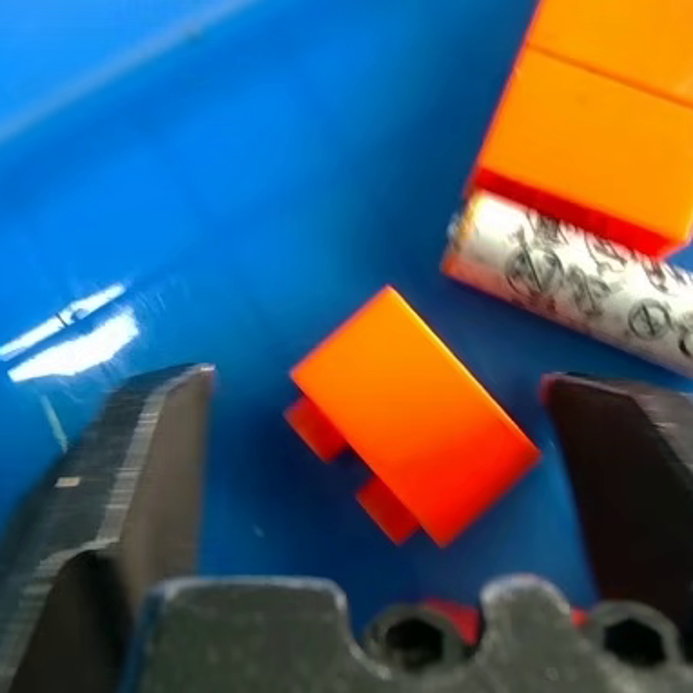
(1) Write the position of the silver battery relative to the camera as x, y, z, in cm, using the axes x right, y down, z forward.
Solution: (4.1, -1.1, 10.0)
